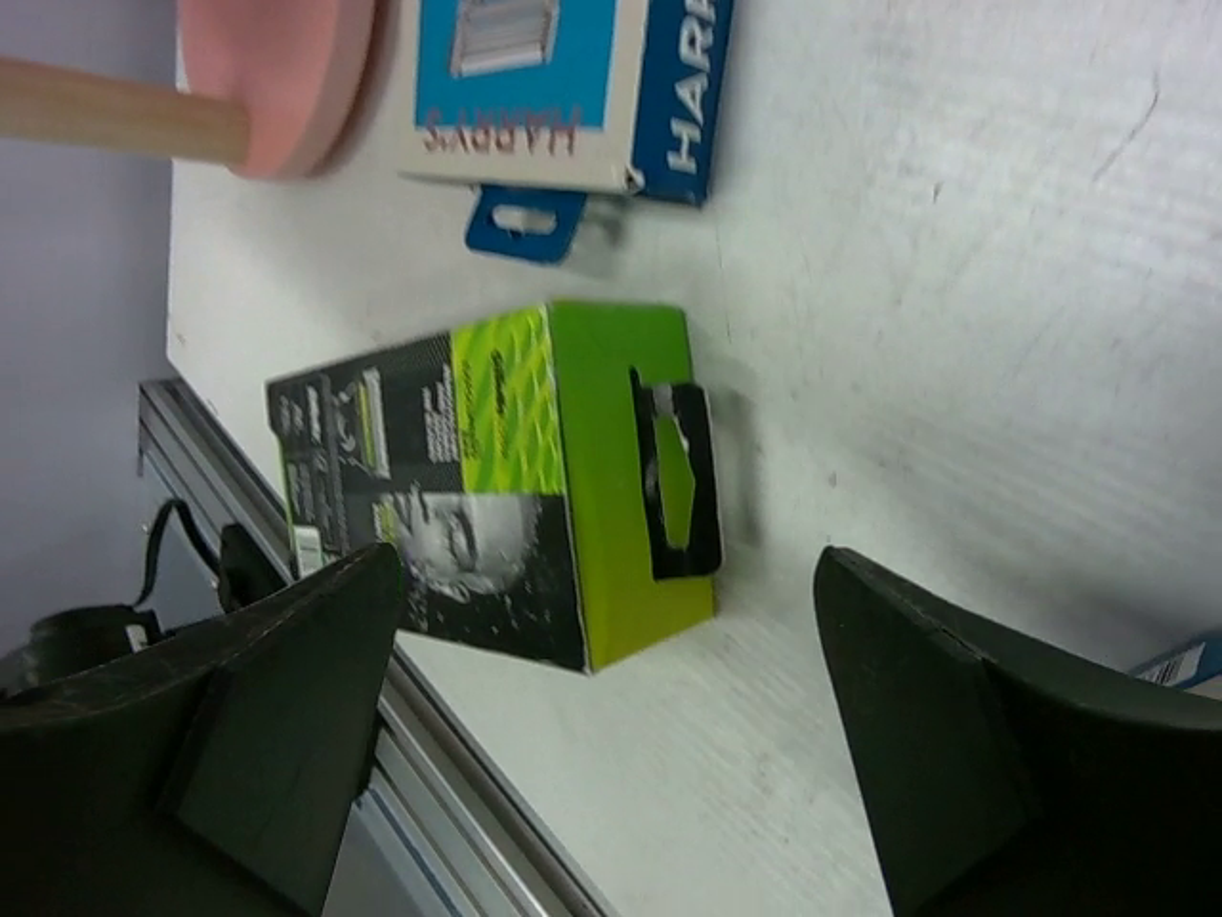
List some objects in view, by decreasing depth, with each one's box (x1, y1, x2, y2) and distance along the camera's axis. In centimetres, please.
1. pink plunger: [0, 0, 376, 180], 33.7 cm
2. blue and white box: [401, 0, 733, 204], 19.9 cm
3. green and black box: [267, 302, 722, 672], 19.9 cm
4. blue and white box: [1132, 630, 1222, 699], 14.3 cm

